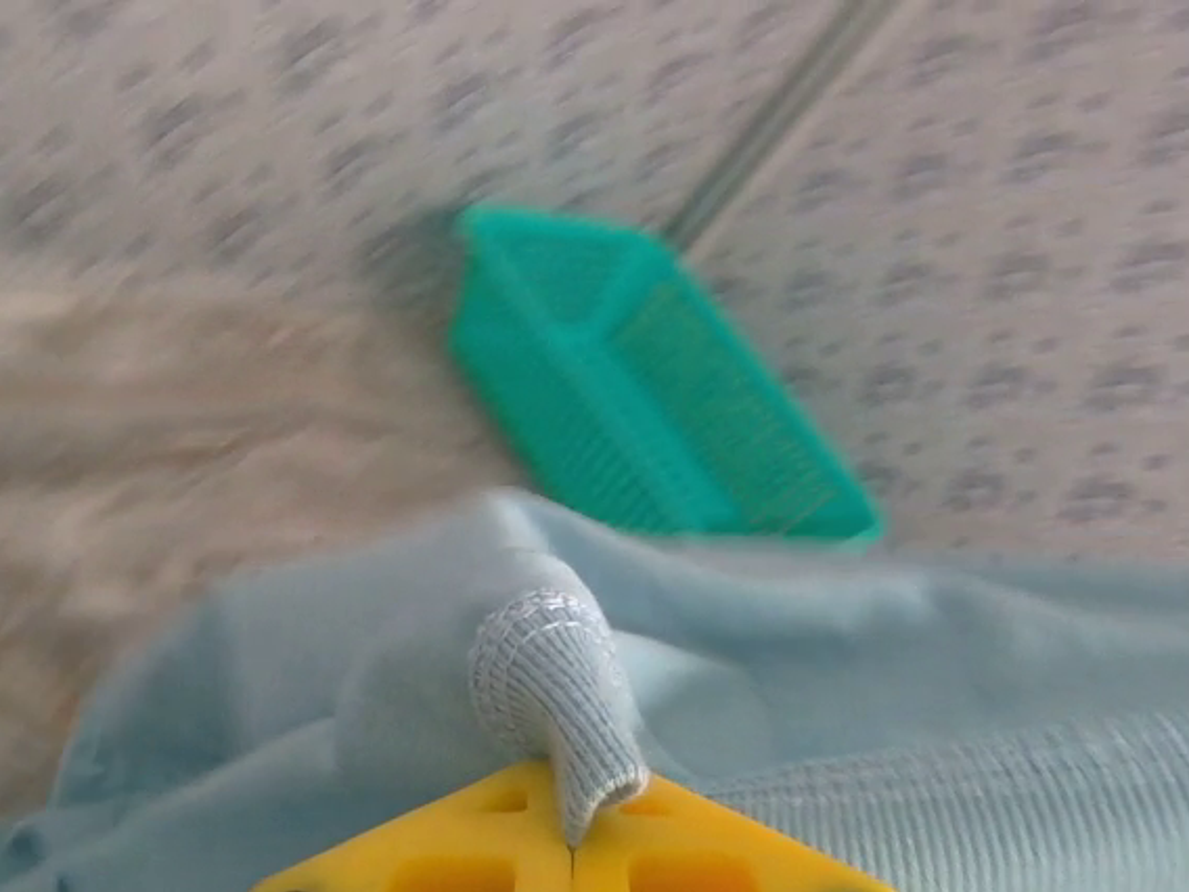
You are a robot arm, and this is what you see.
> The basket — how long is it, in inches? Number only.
14.0
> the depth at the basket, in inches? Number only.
30.2
